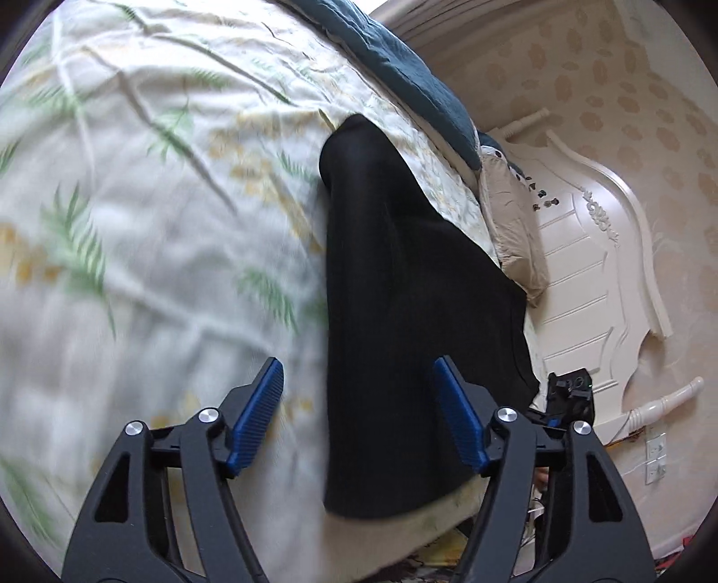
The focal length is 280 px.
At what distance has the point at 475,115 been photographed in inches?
48.67

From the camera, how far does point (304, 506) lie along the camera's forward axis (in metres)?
0.10

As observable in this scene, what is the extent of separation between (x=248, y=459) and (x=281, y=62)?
341 mm

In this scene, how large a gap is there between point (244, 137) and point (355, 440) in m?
0.18

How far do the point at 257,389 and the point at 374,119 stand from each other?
1.382 ft

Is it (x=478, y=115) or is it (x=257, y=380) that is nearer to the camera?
(x=257, y=380)

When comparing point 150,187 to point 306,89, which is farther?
point 306,89

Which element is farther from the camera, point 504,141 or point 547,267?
point 504,141

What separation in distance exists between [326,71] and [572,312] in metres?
0.97

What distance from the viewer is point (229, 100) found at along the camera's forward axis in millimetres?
137

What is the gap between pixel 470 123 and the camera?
2.419ft

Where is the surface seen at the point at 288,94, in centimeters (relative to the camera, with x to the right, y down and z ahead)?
(-6.5, -18.2, 20.3)

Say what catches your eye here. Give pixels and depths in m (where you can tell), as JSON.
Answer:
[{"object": "tan pillow", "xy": [516, 228], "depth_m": 0.686}, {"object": "bedspread", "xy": [157, 224], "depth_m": 0.088}, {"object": "white carved headboard", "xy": [596, 251]}]

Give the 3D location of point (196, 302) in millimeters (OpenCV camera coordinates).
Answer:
(-63, 4, 94)

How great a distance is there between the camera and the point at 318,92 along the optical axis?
0.830ft

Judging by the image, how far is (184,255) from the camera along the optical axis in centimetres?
9.5

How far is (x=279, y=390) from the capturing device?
10.6 centimetres

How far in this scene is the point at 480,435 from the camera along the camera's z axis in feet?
0.23
